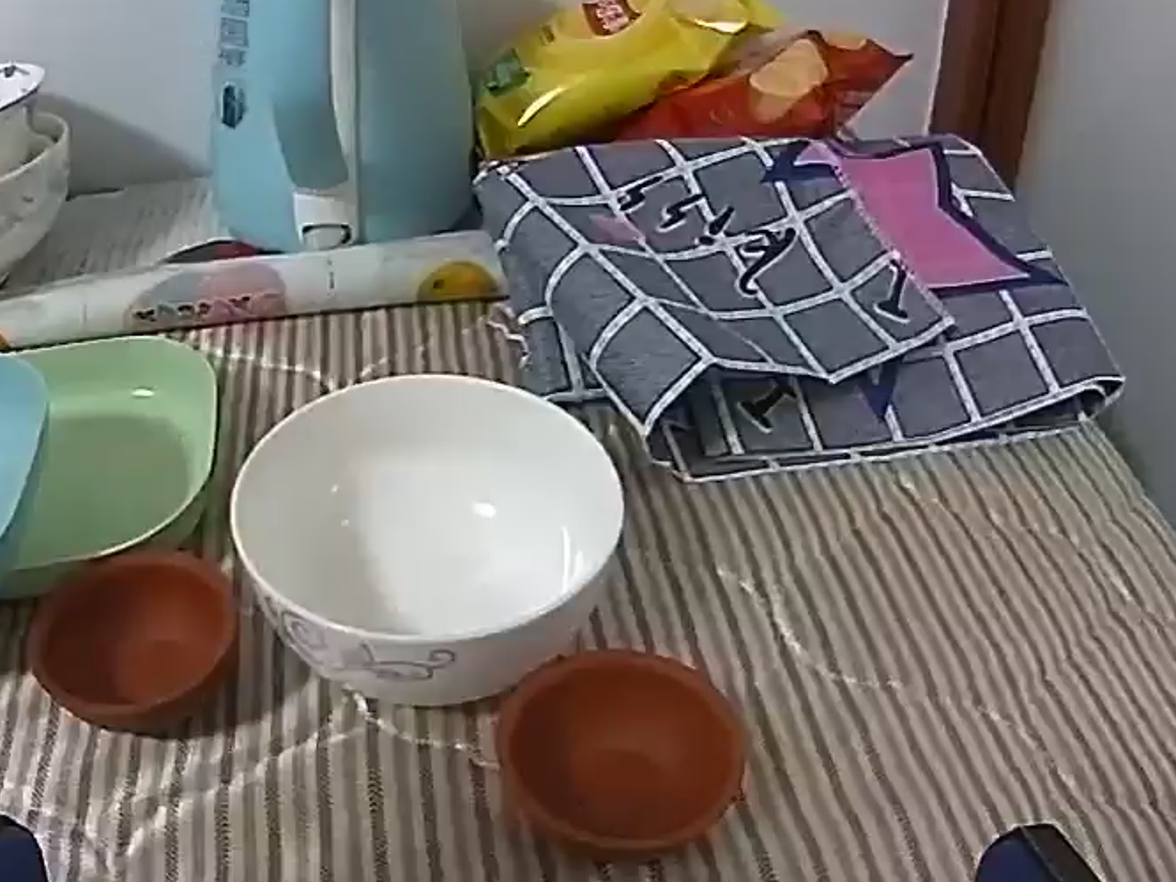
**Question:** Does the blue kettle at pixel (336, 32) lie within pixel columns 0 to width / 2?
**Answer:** yes

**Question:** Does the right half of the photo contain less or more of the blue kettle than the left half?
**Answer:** less

